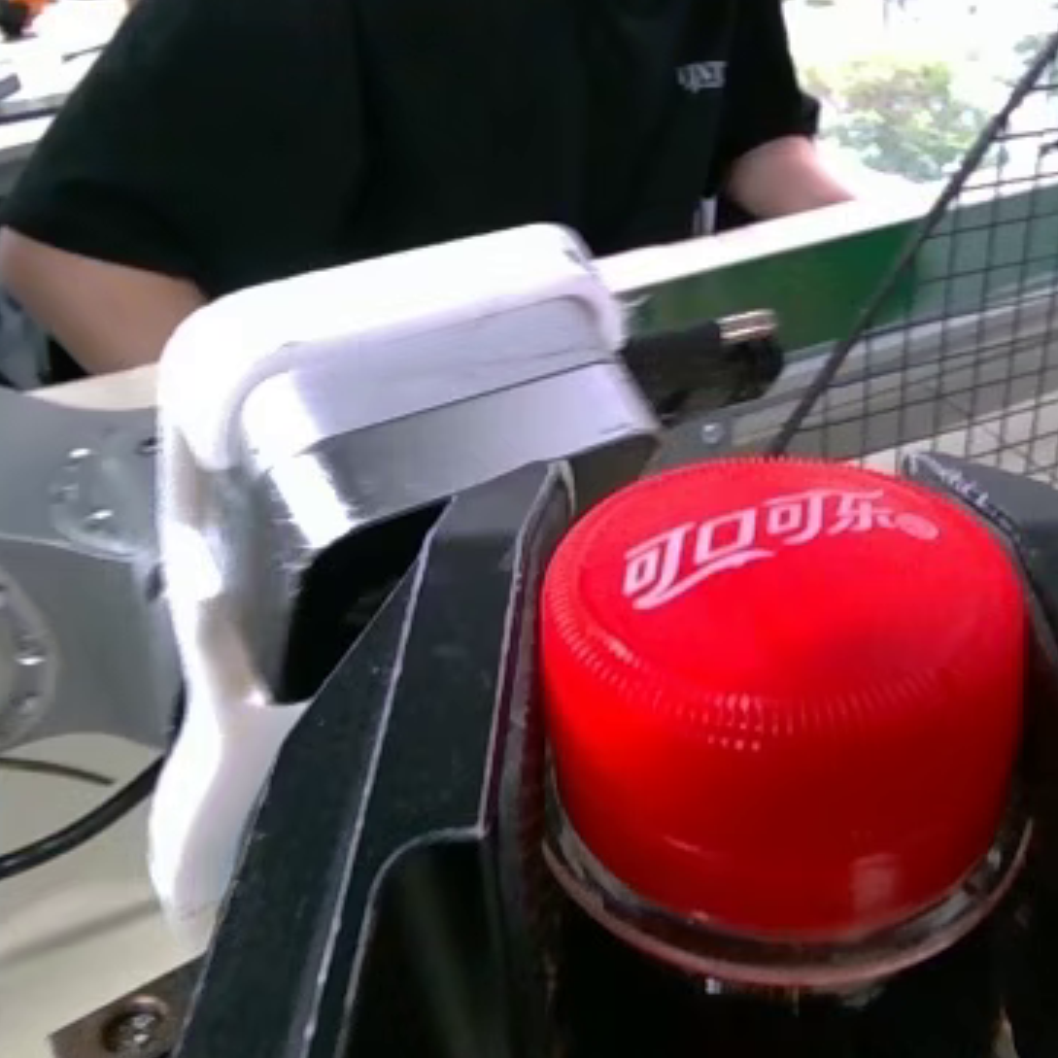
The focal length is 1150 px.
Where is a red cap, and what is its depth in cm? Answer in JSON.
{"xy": [779, 680], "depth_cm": 6.2}
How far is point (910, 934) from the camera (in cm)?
6.5
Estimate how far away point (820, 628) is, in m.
0.07
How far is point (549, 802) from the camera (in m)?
0.07
